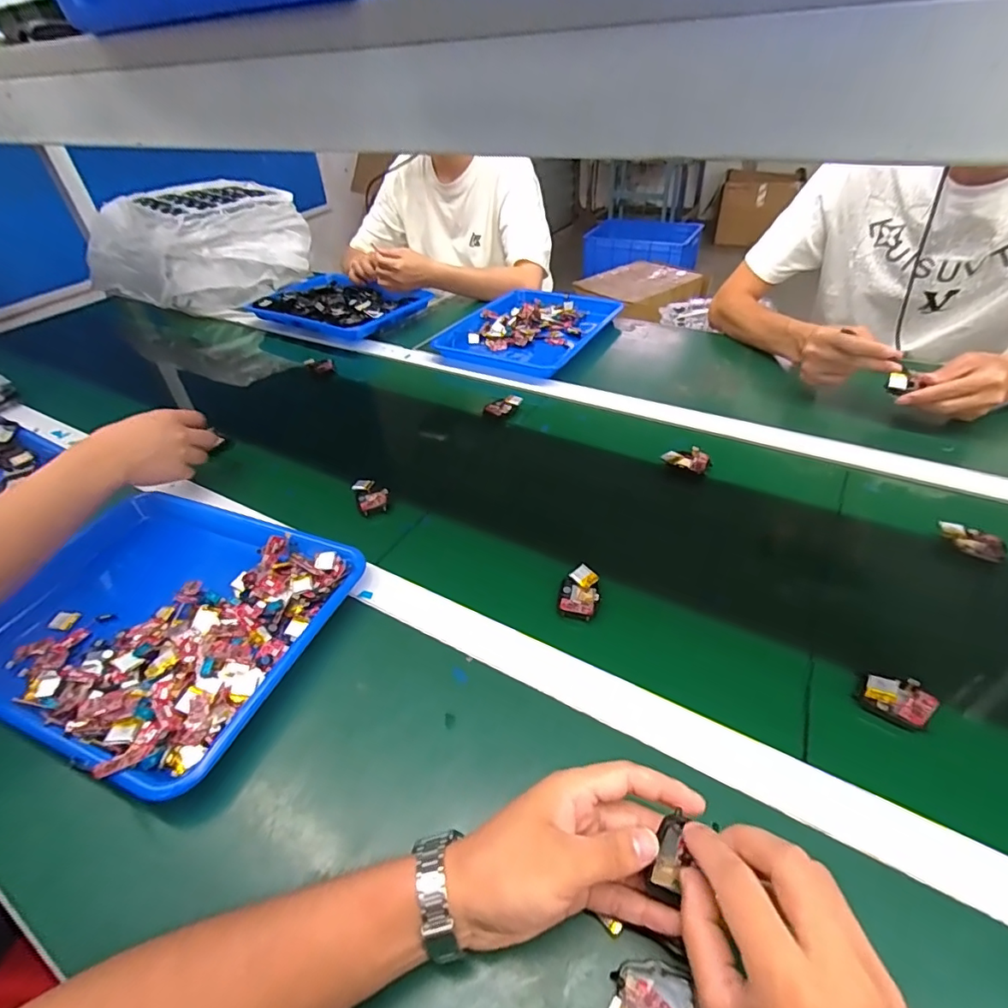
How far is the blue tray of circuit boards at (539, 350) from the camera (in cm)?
96.4
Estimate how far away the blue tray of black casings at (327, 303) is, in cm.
107.4
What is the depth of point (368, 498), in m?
0.618
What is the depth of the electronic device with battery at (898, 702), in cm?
40.2
